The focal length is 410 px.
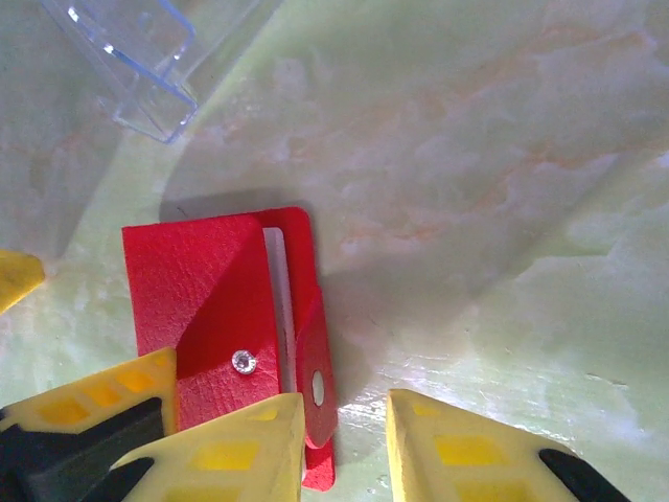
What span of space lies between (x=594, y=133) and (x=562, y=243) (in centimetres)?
3.3

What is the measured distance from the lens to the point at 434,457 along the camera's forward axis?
64 millimetres

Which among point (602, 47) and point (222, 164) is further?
point (222, 164)

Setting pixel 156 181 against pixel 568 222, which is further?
pixel 156 181

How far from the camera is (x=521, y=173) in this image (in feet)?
0.407

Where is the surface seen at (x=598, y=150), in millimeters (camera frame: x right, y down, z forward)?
(75, -29, 116)

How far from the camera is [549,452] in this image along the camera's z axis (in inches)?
2.49

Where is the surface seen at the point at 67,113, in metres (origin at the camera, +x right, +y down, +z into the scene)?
(-0.127, -0.065, 0.189)

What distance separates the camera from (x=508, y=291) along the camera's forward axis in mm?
128

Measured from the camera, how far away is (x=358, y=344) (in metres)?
0.148

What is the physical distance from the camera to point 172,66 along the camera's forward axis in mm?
166

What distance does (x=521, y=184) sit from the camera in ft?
0.408

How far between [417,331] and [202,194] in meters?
0.101

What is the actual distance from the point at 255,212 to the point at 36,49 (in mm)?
145

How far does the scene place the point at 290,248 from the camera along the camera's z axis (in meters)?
0.147

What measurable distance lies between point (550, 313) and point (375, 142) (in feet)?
0.256

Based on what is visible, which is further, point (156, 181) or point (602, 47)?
point (156, 181)
